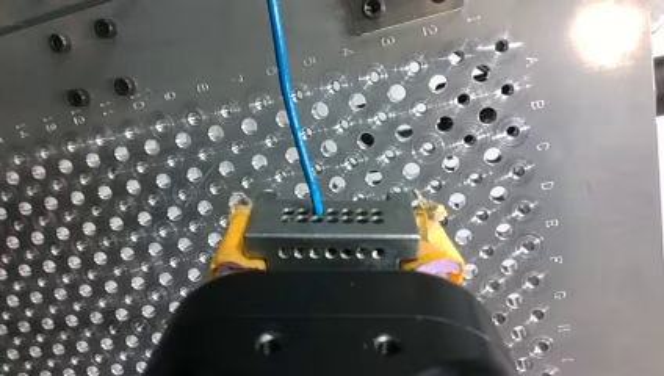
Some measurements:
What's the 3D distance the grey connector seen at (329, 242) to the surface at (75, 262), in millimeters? about 255 mm
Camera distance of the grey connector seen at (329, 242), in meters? about 0.112 m
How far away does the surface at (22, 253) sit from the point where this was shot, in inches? about 12.1 in
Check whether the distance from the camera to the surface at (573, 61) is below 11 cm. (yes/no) no
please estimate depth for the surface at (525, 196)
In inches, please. about 9.3 in
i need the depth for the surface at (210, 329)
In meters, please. about 0.075 m
